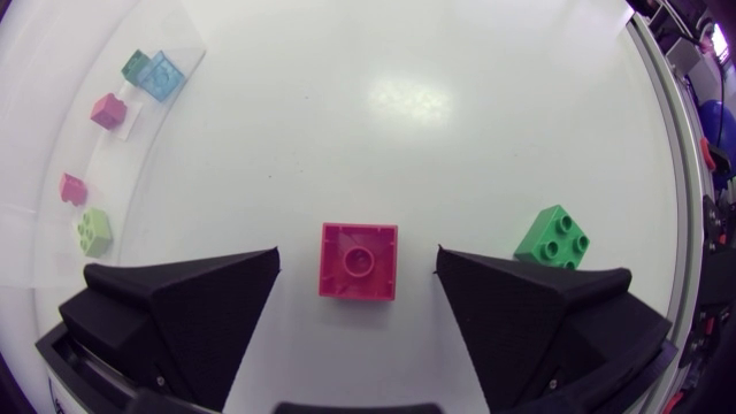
[request] I need to know which is nearer the camera, the point at (207, 155) or the red brick seen at (359, 261).
Options: the point at (207, 155) | the red brick seen at (359, 261)
[reply] the red brick seen at (359, 261)
[request] I need to know which is nearer the camera, the point at (296, 290) or the point at (462, 327).
Options: the point at (296, 290) | the point at (462, 327)
[reply] the point at (462, 327)
[request] I need to know which is nearer the camera, the point at (530, 100) or the point at (237, 21).
Options: the point at (237, 21) | the point at (530, 100)
[reply] the point at (530, 100)
[request] Depth estimate for the point at (346, 169), please.
Options: 0.330 meters | 0.215 meters | 0.091 meters | 0.139 meters
[reply] 0.139 meters
[request] What is the distance between the camera and the point at (451, 236)?
Options: 0.230 meters | 0.068 meters | 0.125 meters | 0.037 meters
[reply] 0.125 meters
